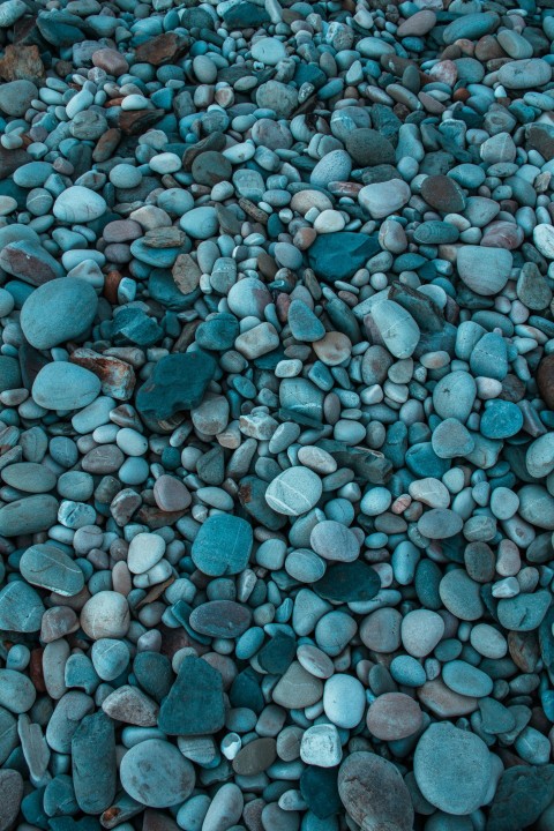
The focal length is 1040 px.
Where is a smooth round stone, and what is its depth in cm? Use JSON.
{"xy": [453, 769], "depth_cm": 72.6}
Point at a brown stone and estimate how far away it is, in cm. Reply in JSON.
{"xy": [107, 372], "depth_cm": 85.9}
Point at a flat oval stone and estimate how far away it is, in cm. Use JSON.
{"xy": [94, 763], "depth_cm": 72.2}
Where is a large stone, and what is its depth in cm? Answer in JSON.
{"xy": [176, 384], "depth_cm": 83.5}
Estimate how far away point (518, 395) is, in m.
0.868
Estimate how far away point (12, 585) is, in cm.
77.6
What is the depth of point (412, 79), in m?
1.064
